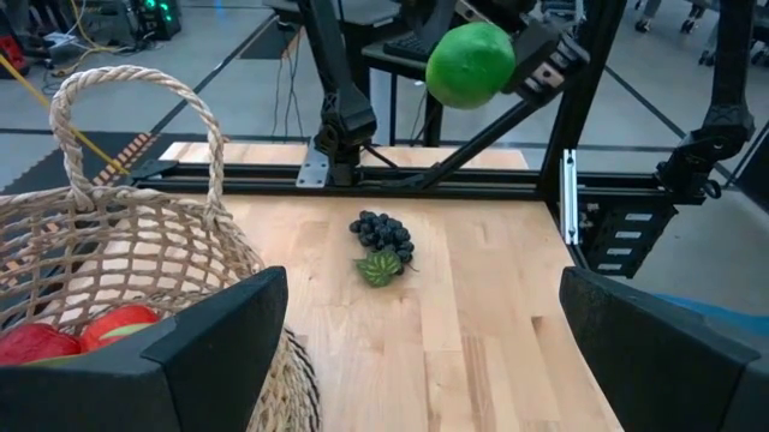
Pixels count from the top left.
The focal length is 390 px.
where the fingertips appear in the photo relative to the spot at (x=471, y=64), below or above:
Below.
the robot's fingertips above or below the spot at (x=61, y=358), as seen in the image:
Above.
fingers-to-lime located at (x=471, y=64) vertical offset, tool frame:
2.5 in up.
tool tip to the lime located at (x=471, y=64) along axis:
6.1 in.
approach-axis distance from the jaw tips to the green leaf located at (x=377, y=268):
14.6 in.
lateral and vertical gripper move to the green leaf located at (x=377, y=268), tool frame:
1.0 in left and 7.2 in down.
